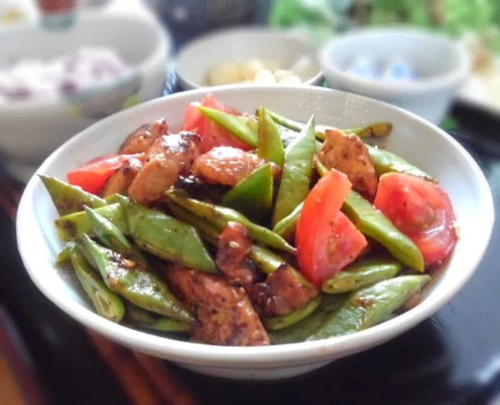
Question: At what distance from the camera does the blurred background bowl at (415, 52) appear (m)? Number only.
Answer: 0.528

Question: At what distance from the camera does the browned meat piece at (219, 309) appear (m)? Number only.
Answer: 0.325

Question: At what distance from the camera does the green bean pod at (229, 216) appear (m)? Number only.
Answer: 0.342

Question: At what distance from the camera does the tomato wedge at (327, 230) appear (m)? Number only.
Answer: 0.331

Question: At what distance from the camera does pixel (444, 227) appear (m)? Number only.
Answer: 0.352

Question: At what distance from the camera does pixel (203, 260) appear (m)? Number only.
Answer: 0.338

